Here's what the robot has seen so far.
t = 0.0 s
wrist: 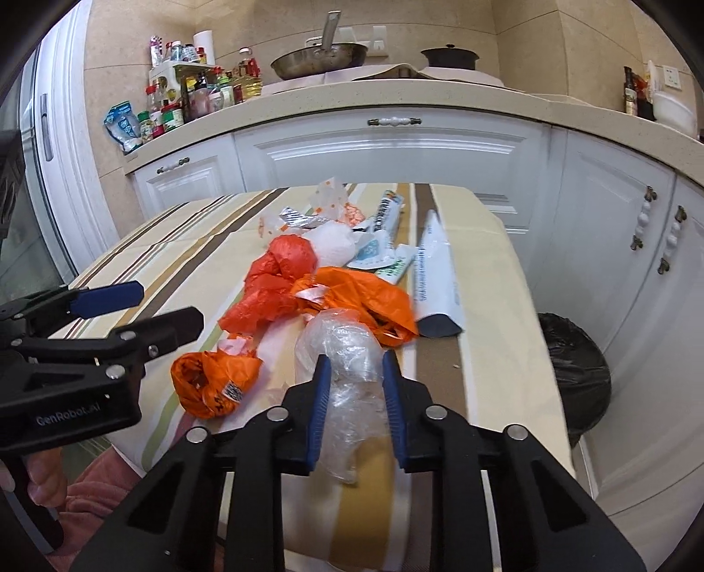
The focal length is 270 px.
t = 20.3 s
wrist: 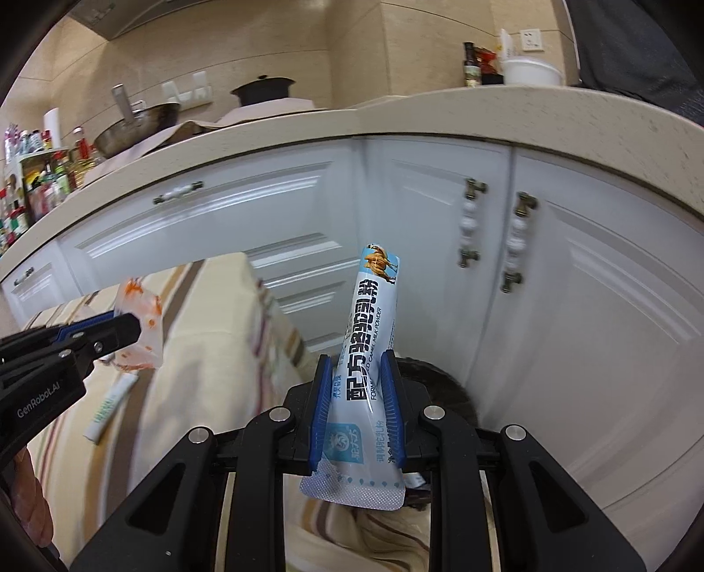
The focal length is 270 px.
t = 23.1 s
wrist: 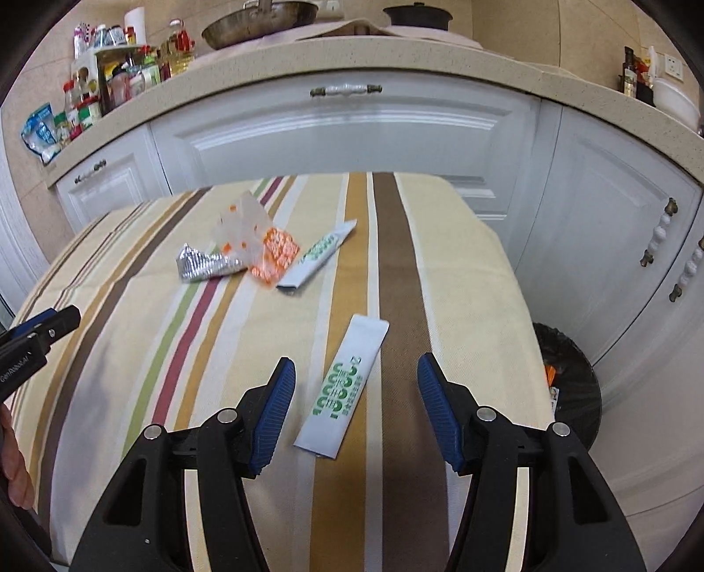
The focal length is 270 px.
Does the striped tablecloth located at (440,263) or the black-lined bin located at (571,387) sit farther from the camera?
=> The more distant is the black-lined bin.
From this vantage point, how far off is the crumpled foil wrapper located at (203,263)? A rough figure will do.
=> Roughly 20 centimeters from the viewpoint.
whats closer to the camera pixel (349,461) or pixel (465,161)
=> I'd say pixel (349,461).
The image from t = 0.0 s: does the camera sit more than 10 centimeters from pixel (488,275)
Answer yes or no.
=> Yes
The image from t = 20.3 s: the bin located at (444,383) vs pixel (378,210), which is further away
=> Pixel (378,210) is deeper.
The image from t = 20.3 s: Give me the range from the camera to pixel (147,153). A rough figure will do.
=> Its depth is about 39 centimeters.
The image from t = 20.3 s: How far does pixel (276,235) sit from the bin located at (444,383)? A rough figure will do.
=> It comes to 47 centimeters.
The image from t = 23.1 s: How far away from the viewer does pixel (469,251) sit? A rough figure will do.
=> Pixel (469,251) sits about 21 centimeters away.
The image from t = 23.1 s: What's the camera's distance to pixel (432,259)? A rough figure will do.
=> It's 21 centimeters away.
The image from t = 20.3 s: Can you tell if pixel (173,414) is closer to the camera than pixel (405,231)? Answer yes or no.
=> Yes
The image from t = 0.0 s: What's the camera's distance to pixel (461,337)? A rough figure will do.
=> I'd say 17 centimeters.
